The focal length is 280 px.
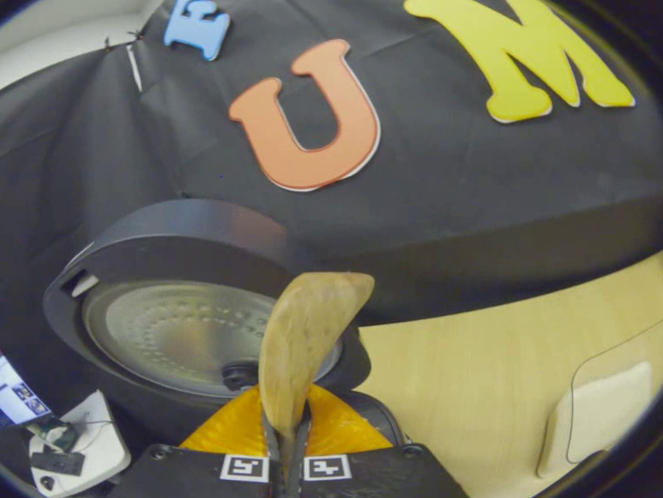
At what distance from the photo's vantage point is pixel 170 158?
2.310 ft

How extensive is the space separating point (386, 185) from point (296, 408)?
46.3 centimetres

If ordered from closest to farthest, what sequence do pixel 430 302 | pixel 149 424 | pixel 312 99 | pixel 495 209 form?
pixel 495 209, pixel 312 99, pixel 430 302, pixel 149 424

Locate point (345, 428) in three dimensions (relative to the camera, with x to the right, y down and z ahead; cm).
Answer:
(0.9, 7.5, 8.6)

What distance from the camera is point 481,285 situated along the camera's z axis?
501 mm

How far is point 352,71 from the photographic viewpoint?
1.376 feet

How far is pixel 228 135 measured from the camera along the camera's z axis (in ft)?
1.970

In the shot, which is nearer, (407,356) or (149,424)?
(407,356)

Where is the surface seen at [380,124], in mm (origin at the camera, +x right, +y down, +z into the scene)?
(93, -247, 447)

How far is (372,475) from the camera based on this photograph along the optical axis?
2.11 inches

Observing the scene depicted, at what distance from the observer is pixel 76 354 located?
586mm

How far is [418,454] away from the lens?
62mm

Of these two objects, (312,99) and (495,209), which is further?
(312,99)

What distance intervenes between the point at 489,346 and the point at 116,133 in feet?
3.366

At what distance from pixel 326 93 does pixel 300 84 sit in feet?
0.208

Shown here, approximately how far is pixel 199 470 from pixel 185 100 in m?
0.859

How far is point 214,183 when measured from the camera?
2.215 feet

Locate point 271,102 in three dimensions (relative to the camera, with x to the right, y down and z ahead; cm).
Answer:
(-10.9, -35.7, 51.9)

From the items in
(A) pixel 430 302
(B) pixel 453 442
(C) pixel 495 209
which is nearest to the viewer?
(B) pixel 453 442

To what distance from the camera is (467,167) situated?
1.332ft

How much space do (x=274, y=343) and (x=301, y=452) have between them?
4.5cm

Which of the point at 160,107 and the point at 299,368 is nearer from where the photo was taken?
the point at 299,368

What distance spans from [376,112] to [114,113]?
699 mm
